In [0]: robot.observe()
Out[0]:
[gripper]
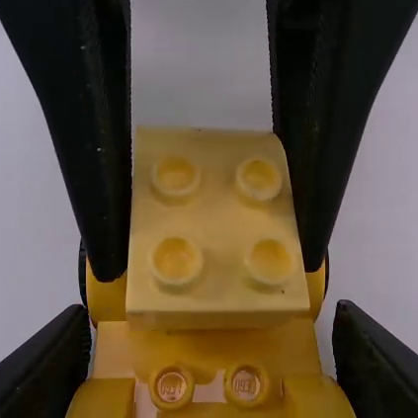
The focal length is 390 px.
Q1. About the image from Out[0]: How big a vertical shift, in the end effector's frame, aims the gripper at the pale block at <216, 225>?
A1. up: 3.3cm

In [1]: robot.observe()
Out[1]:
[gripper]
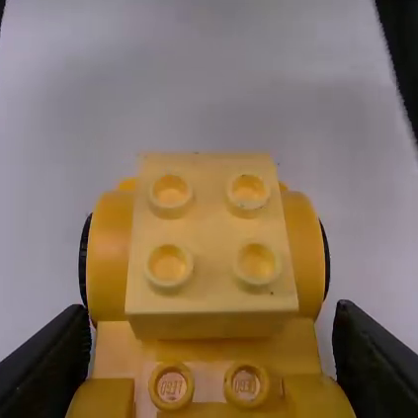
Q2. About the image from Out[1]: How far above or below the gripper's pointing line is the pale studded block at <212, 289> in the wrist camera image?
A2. up: 2.3cm

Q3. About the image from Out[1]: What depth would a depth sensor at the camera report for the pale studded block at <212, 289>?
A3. 7.3cm

